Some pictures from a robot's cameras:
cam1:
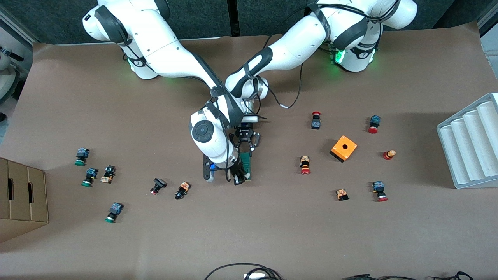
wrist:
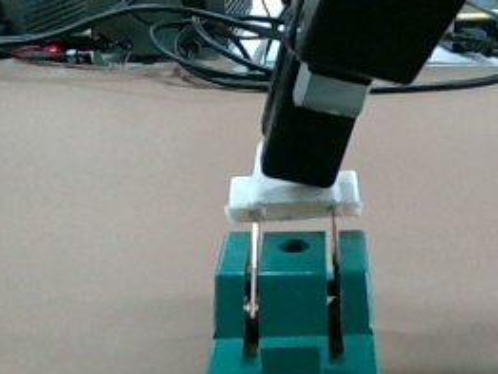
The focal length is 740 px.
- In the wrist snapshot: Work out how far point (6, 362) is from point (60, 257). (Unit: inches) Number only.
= 3.0
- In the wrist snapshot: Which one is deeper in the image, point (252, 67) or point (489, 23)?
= point (489, 23)
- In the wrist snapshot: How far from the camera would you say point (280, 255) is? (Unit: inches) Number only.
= 7.9
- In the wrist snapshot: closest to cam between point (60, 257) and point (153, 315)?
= point (153, 315)
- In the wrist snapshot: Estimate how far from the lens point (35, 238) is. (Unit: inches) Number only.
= 13.2
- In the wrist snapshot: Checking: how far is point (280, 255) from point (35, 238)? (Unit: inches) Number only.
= 6.7
